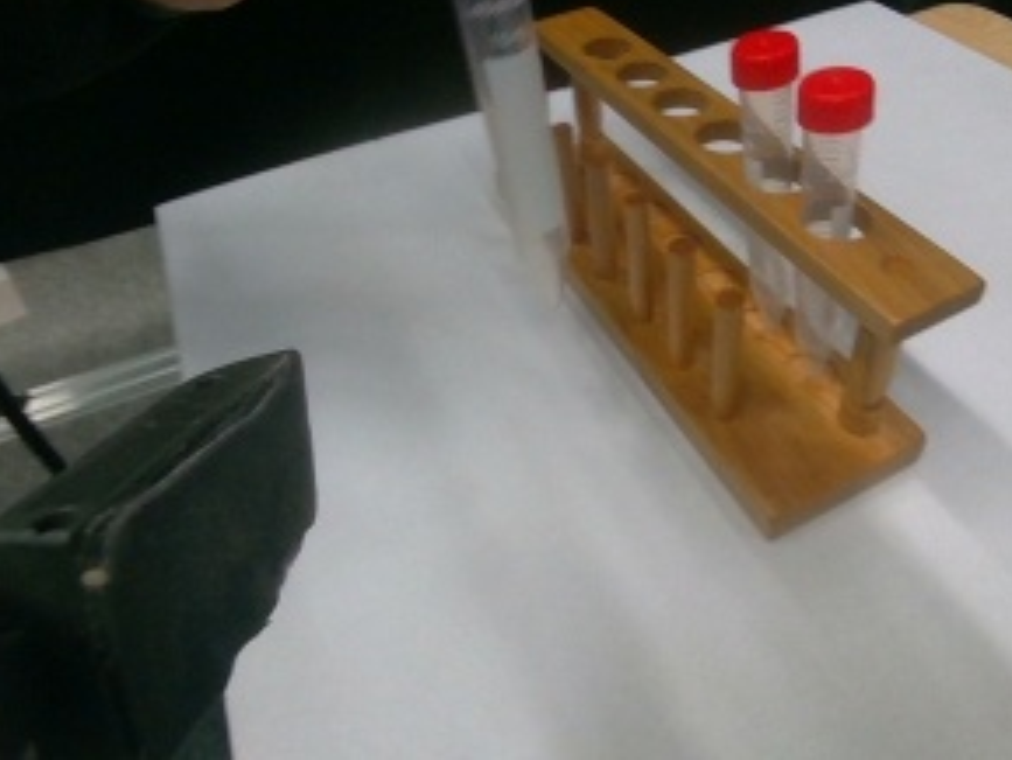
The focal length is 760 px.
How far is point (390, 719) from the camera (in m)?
0.22
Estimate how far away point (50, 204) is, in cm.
116.4
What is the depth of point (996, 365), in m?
0.31
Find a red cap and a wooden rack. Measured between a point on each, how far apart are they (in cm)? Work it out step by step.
Red cap: at (838, 89), depth ~ 20.4 cm
Wooden rack: at (803, 436), depth ~ 26.8 cm
Offset in the image plane ~ 10.2 cm
Depth offset = 26.8 - 20.4 = 6.4 cm
Straight-line distance = sqrt(offset in the image plane**2 + depth offset**2) = sqrt(10.2**2 + 6.4**2) = 12.0 cm
